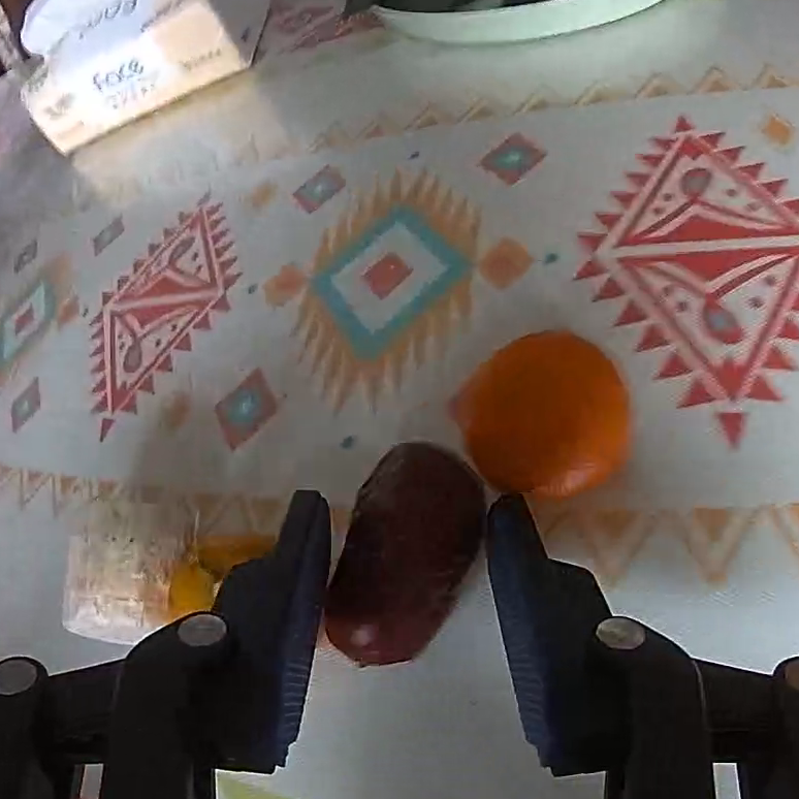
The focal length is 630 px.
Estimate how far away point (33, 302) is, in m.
0.263
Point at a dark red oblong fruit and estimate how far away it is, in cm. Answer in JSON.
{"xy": [420, 507], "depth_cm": 11.1}
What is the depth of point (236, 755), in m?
0.062
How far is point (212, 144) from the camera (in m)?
0.277
